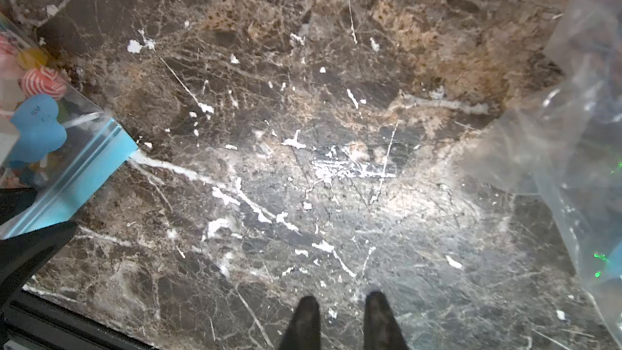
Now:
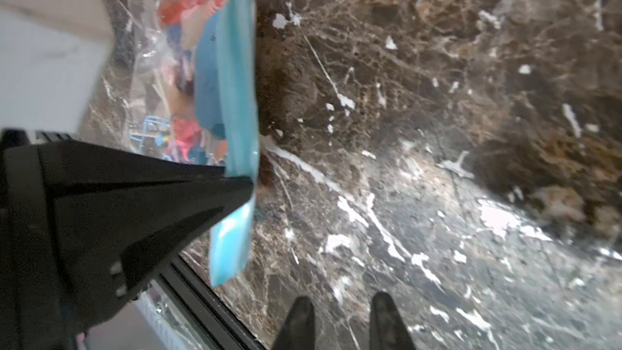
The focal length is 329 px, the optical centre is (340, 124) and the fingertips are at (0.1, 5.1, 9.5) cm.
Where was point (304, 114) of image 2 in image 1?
[170, 124]
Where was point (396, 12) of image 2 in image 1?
[234, 36]
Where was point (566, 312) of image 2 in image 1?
[372, 219]
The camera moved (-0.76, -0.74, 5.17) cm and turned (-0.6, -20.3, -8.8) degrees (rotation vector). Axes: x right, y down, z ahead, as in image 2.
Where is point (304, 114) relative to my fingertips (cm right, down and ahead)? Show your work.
In image 1: (170, 124)
Lens distortion: small
With the camera's turn undone = (170, 124) rotated by (0.6, 20.3, 8.8) degrees = (301, 106)
Disparity in y = 106 - 114 = -8 px, too small to triangulate
Estimated depth ~ 17.6 cm
Right of the camera = (x - centre x) * depth / focal length = (304 - 340) * 17.6 / 329 = -1.9 cm
Down from the camera = (y - centre y) * depth / focal length = (114 - 124) * 17.6 / 329 = -0.5 cm
From the fingertips = (right, down, depth) - fingertips = (-1.9, -0.5, 17.6) - (0.1, 5.1, 9.5) = (-2.0, -5.6, 8.1) cm
Between the fingers? no
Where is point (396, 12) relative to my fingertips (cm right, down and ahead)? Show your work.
In image 1: (234, 36)
Lens distortion: small
With the camera's turn undone = (234, 36) rotated by (0.6, 20.3, 8.8) degrees = (368, 30)
Disparity in x = 368 - 396 = -28 px
Pixels from centre = 368 - 340 = 28 px
Depth = (focal length * move right - pixels from centre * move ahead) / disparity = (329 * (-0.76) - 28 * 5.17) / (-28) = (-250.04 - 144.76) / (-28) = -394.8 / (-28) = 14.1 cm
Right of the camera ~ 2.4 cm
Down from the camera ~ -4.5 cm
From the fingertips = (right, down, depth) - fingertips = (2.4, -4.5, 14.1) - (0.1, 5.1, 9.5) = (2.3, -9.6, 4.6) cm
Between the fingers? no
